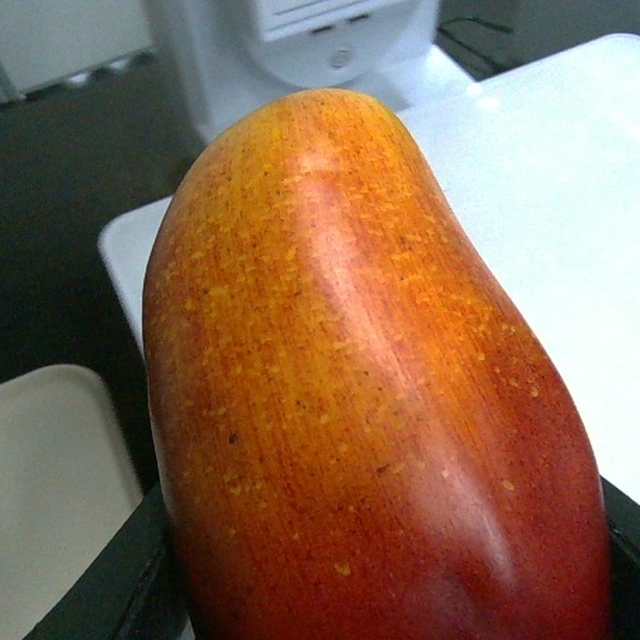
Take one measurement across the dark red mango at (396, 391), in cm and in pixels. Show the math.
Actual size ~ 5.4 cm
Edge pixels: (155, 432), (553, 366)
Apparent size = sqrt((553 - 155)**2 + (432 - 366)**2) = 403 px
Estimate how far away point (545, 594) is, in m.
0.062
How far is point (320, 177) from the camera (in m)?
0.076
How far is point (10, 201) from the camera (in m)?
0.429
